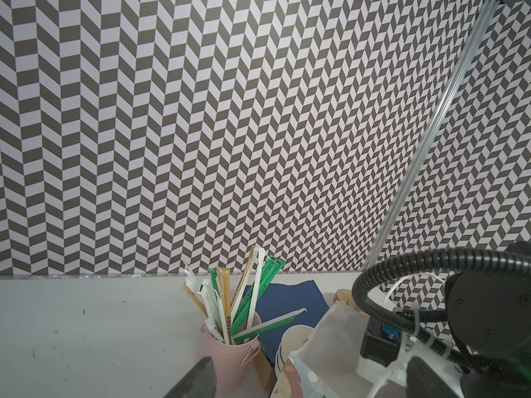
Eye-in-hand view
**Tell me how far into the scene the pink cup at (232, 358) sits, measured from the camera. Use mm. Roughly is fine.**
398 millimeters.

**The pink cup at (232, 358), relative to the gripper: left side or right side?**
Left.

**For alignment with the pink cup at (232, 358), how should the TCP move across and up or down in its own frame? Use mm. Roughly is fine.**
109 millimeters to the left, 273 millimeters down.

